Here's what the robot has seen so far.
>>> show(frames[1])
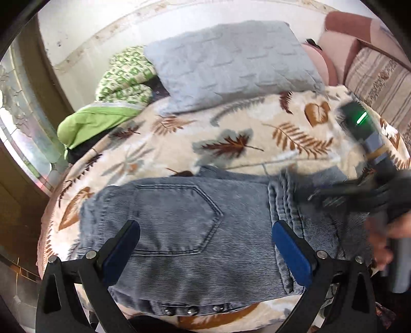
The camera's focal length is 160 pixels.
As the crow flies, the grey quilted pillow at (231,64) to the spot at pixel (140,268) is 59.0 cm.
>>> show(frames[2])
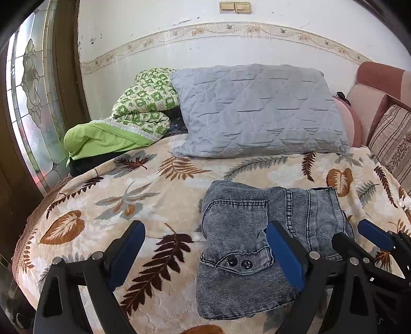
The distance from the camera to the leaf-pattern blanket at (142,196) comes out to 35.4 cm.
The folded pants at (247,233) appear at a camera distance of 21.8 cm.
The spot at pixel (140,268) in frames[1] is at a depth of 16.8 cm.
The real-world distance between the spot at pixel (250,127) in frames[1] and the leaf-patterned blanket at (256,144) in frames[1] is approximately 6.8 cm.
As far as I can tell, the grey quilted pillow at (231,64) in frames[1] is 43.1 cm from the camera.
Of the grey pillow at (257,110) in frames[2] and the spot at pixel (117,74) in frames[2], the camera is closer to the grey pillow at (257,110) in frames[2].
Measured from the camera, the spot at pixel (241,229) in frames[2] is 21.9 cm away.
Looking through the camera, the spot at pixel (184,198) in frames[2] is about 34.5 cm away.
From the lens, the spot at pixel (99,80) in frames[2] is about 83.1 cm away.
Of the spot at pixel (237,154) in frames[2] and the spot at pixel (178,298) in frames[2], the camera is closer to the spot at pixel (178,298) in frames[2].
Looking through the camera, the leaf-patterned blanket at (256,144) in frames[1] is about 33.1 cm away.
